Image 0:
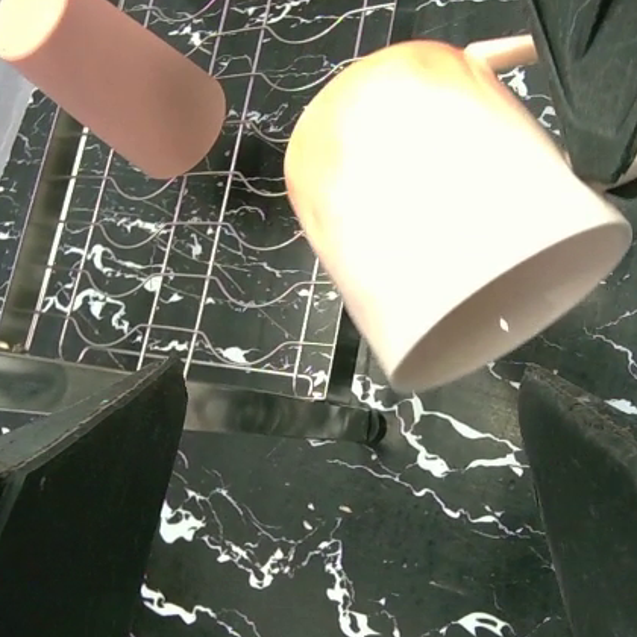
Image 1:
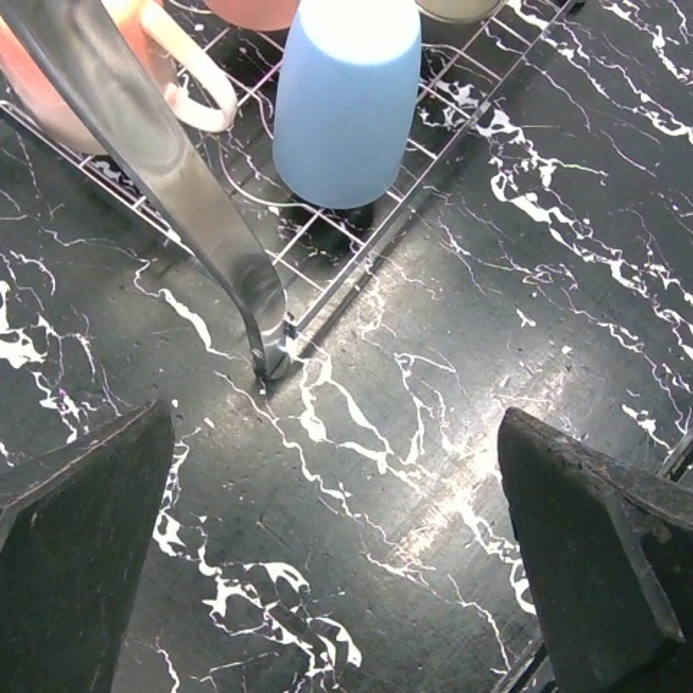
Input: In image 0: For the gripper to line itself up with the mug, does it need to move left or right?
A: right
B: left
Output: A: right
